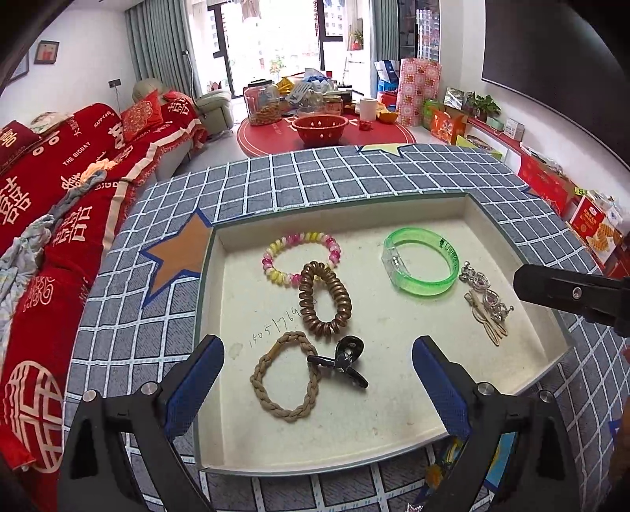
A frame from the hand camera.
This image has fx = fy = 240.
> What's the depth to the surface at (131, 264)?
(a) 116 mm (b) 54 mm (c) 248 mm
(c) 248 mm
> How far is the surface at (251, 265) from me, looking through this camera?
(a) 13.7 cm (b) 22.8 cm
(b) 22.8 cm
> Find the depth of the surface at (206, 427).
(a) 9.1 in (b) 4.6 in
(b) 4.6 in
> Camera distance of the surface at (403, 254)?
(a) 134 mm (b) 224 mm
(b) 224 mm
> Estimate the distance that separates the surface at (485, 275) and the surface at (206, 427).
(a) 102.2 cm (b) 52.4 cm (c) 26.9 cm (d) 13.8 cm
(c) 26.9 cm
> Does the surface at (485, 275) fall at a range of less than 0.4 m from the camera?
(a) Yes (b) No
(a) Yes
